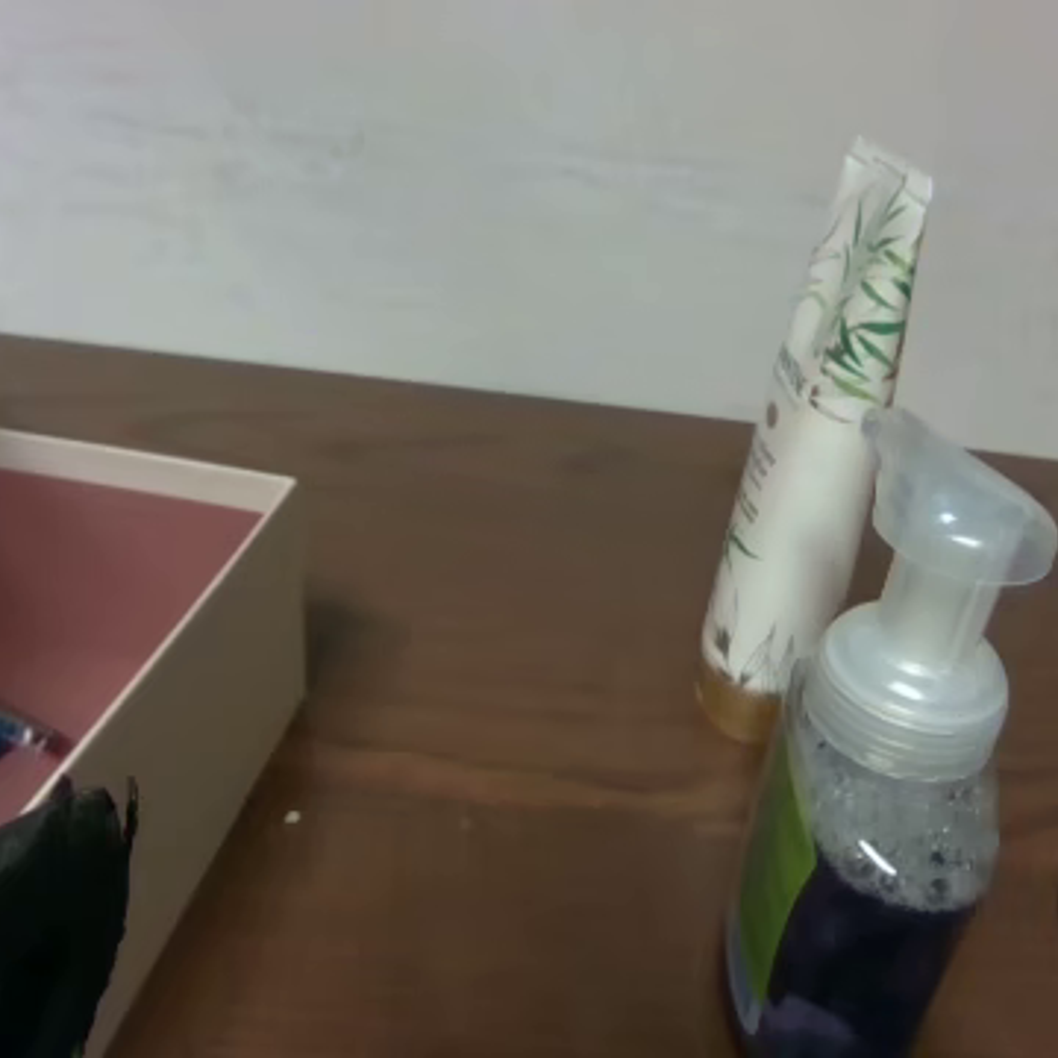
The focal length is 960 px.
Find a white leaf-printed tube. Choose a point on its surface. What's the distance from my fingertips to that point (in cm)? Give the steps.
Where the fingertips would meet: pixel (588, 875), depth ≈ 9.5 cm
White leaf-printed tube: pixel (797, 515), depth ≈ 30.8 cm
Ahead = object depth - fingertip depth = 30.8 - 9.5 = 21.3 cm
Right of the fingertips ≈ 6.7 cm
Down from the fingertips ≈ -3.8 cm
Distance = √(ahead² + right² + down²) = √(21.3² + 6.7² + (-3.8)²) = 22.6 cm
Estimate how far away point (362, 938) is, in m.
0.272
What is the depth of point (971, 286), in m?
0.562
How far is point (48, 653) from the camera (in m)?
0.354
